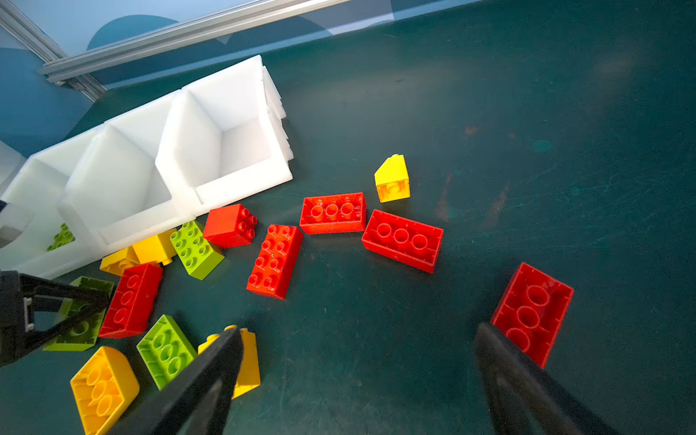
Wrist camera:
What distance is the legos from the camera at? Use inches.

9.1

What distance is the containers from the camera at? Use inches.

11.0

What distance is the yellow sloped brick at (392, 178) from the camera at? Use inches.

9.3

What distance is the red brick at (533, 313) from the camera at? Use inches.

6.4

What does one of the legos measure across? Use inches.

1.4

